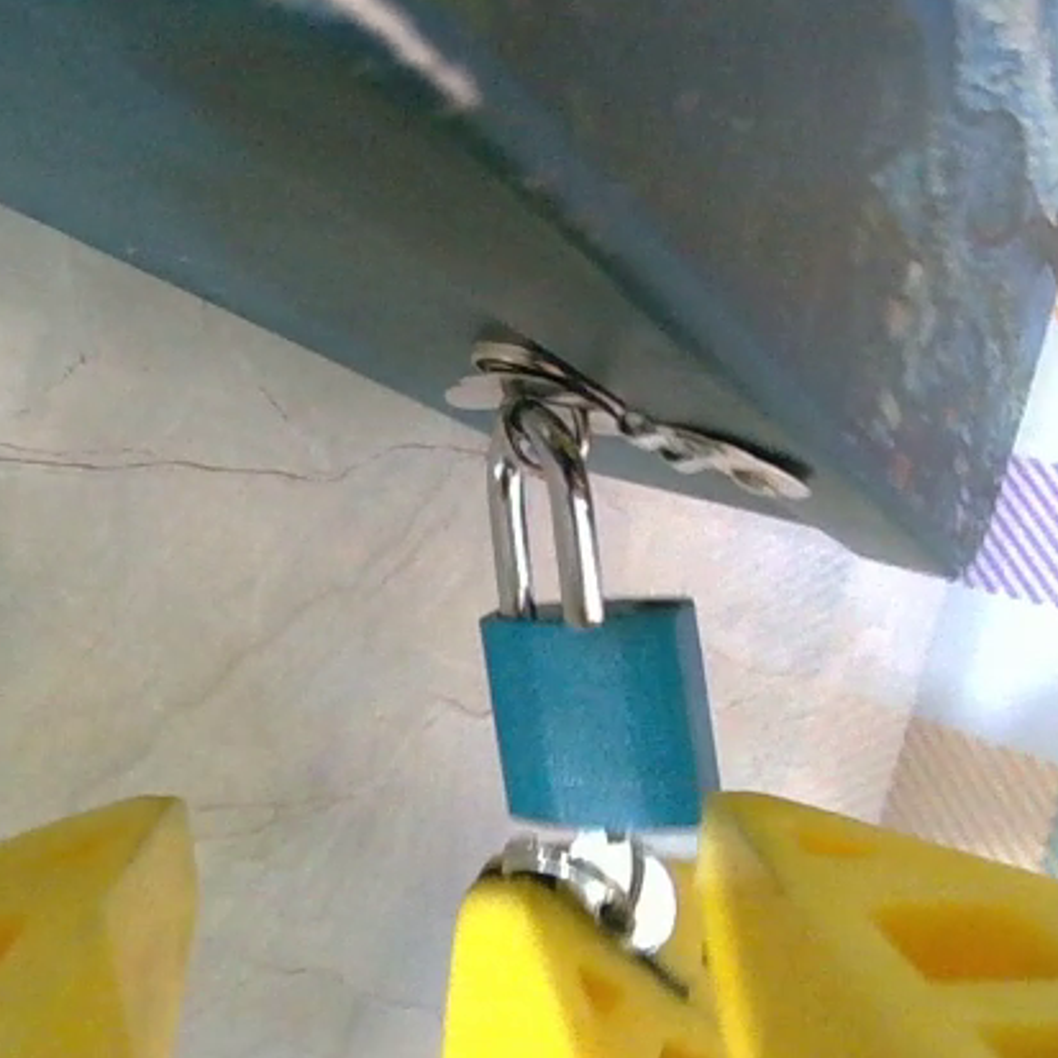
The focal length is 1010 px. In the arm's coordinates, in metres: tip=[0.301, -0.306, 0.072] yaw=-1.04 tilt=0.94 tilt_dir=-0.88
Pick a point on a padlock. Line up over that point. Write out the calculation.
Padlock: pixel (598, 708)
Going straight down, the gripper lands at: (100, 680)
Offset right in the picture ≈ 0.027 m
Offset up in the picture ≈ 0.002 m
Picture right, in the arm's axes = (cos(yaw), sin(yaw)) = (cos(-1.04), sin(-1.04)) = (0.506, -0.862)
Picture up, in the arm's axes = (-sin(yaw), cos(yaw)) = (0.862, 0.506)
Move = offset right × picture right + offset up × picture up = 0.027 × (0.506, -0.862) + 0.002 × (0.862, 0.506) = (0.015, -0.022) m
Target = tip + move = (0.301, -0.306) + (0.015, -0.022) = (0.316, -0.328) m
Distance to move = √(0.015² + (-0.022)²) = 0.027 m
Lined up before the move (within 0.02 m)? 0.027 ≥ 0.02, so no
